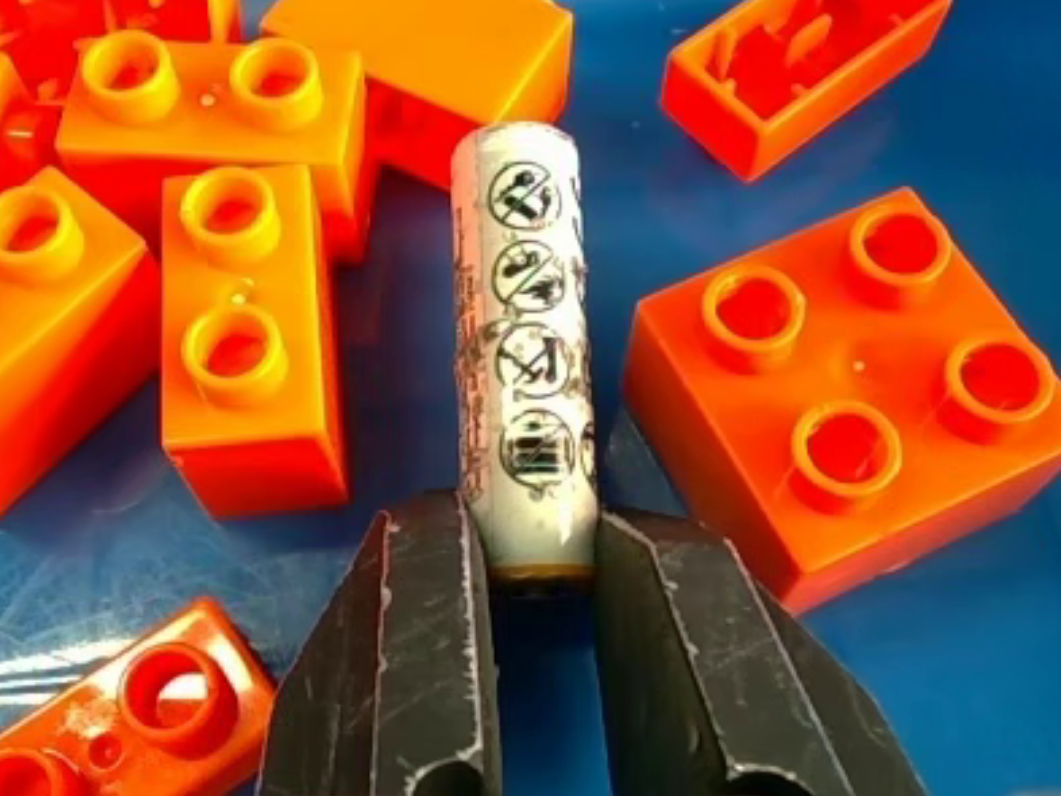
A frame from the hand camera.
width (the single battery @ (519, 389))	13 mm
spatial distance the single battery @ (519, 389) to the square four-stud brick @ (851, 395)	31 mm
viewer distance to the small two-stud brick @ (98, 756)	95 mm
